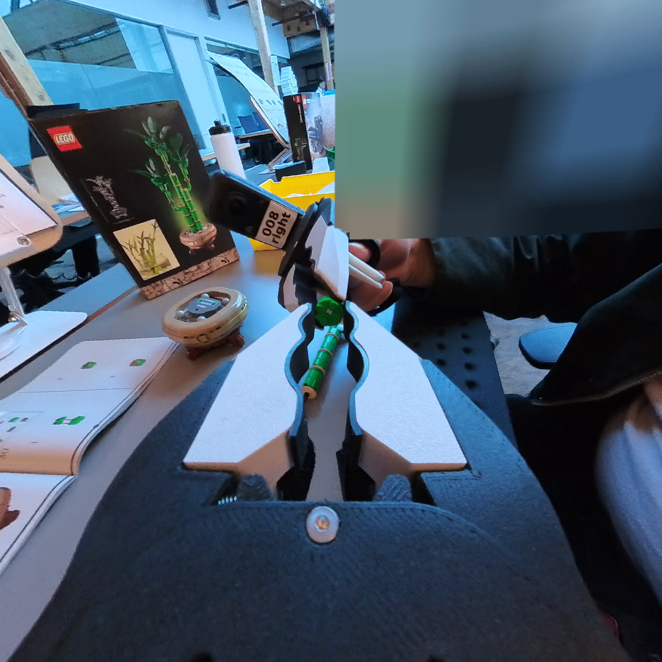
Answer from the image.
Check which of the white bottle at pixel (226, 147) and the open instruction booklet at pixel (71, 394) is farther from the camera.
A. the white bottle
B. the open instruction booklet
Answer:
A.
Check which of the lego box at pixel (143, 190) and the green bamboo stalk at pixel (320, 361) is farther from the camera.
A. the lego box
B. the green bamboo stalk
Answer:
A.
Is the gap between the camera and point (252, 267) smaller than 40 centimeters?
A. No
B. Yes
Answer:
A.
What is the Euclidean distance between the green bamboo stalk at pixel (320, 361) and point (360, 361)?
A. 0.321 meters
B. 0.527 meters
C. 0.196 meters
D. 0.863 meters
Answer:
C.
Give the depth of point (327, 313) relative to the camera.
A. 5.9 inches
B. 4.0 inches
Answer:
A.
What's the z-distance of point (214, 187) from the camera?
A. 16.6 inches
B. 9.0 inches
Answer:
B.
